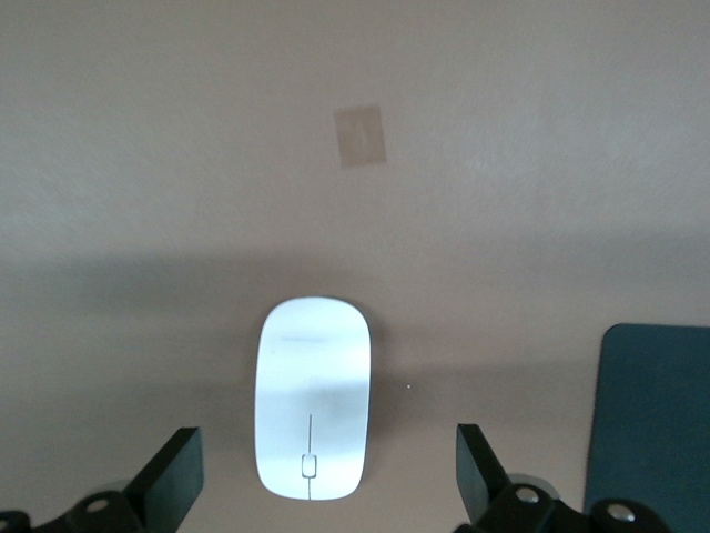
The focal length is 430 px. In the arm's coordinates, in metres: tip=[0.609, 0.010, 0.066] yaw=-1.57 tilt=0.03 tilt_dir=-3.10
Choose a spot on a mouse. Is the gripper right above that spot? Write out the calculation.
Mouse: at (314, 395)
Going straight down, the gripper lands at: (338, 377)
Gap right in the picture ≈ -0.013 m
Gap up in the picture ≈ -0.010 m
Picture right, in the arm's axes = (cos(yaw), sin(yaw)) = (cos(-1.57), sin(-1.57)) = (0.001, -1.000)
Picture up, in the arm's axes = (-sin(yaw), cos(yaw)) = (1.000, 0.001)
Move = gap right × picture right + gap up × picture up = -0.013 × (0.001, -1.000) + (-0.010) × (1.000, 0.001) = (-0.010, 0.013) m
Goal = tip + move = (0.609, 0.010) + (-0.010, 0.013) = (0.599, 0.023) m
Length of the move = √((-0.010)² + 0.013²) = 0.016 m
Lined up (within 0.02 m)? 0.016 < 0.02, so yes
